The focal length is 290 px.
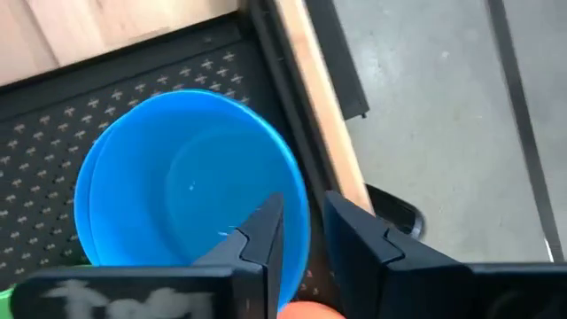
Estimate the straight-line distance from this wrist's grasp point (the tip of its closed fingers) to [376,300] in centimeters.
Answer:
4.7

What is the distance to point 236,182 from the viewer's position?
180mm

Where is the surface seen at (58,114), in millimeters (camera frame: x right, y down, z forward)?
(-149, -29, 188)

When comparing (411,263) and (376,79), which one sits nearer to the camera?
(411,263)

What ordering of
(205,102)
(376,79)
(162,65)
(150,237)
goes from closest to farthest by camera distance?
(205,102) → (150,237) → (162,65) → (376,79)

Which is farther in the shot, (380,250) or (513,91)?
(513,91)

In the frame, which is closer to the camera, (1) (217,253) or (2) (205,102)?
(1) (217,253)

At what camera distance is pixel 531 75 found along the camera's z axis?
1230 mm

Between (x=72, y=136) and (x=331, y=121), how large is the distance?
181 millimetres

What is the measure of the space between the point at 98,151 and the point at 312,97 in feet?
0.463

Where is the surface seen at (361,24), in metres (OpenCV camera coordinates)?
(0.296, -0.510, 1.083)

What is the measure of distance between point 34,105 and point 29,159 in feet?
0.118

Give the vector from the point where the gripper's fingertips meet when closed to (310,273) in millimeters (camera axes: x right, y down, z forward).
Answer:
(11, 73, 120)

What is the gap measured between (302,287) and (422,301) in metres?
0.196

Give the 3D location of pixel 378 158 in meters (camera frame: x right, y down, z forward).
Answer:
(0.380, -0.003, 1.140)

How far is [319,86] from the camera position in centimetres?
21.5

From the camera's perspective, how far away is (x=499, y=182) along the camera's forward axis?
124.8 cm

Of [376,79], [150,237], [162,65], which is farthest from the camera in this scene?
[376,79]

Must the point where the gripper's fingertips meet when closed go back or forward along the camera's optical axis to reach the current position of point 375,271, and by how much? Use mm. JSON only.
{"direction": "back", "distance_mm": 43}

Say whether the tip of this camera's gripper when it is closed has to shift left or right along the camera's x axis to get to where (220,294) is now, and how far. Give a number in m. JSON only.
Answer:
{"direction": "left", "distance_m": 0.018}

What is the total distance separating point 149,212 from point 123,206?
0.054 feet

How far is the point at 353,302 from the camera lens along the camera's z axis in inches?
3.14

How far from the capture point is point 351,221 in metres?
0.080

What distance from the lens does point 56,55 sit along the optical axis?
186 millimetres

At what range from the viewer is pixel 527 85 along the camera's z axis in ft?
4.040

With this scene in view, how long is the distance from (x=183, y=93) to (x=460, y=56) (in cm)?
134.3

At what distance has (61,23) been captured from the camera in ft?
0.607
